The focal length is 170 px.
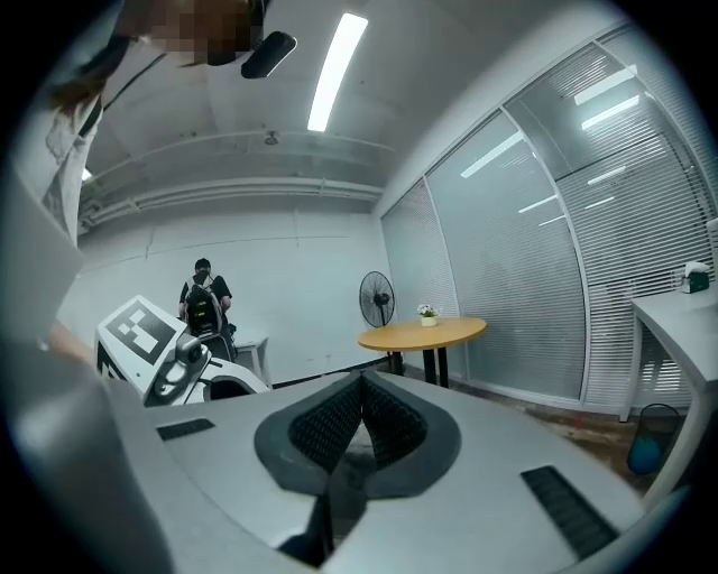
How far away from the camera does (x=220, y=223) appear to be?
2.006 m

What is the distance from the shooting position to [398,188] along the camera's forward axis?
222.4 centimetres

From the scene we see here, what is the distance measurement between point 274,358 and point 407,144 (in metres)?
3.507

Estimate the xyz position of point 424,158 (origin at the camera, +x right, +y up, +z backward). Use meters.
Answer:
(0.755, 1.595, -1.697)

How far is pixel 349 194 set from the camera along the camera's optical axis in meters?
2.505

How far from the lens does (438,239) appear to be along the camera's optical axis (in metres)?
1.745

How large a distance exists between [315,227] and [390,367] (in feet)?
8.088

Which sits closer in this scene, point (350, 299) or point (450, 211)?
point (450, 211)

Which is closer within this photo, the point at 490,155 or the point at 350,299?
the point at 490,155

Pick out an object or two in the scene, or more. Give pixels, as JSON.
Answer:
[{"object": "thin grey strip", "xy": [336, 493]}]

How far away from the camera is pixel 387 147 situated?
1.945 metres

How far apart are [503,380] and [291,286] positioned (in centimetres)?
270.2

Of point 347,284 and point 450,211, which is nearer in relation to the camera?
point 450,211

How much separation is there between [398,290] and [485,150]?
6.646 feet

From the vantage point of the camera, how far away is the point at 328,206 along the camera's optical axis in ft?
8.843

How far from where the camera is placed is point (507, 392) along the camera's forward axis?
1.074m

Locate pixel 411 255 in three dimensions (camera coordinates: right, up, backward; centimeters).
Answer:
(65.0, 45.7, -219.8)

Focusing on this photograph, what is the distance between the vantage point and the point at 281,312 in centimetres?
221.4
